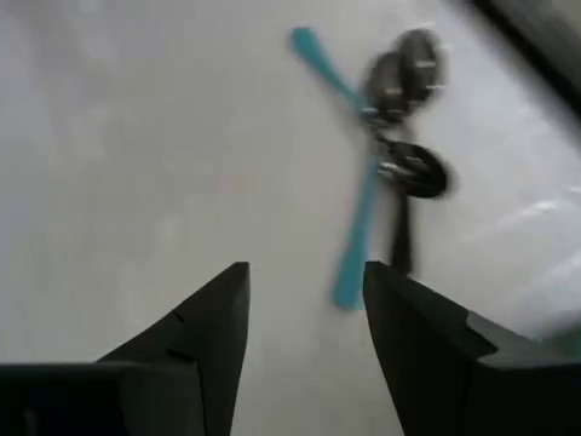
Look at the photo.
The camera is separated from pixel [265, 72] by 0.291 meters.
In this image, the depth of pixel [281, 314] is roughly 0.224 meters.
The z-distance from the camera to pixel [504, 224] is 0.246 meters.
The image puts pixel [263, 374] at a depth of 0.212 meters.
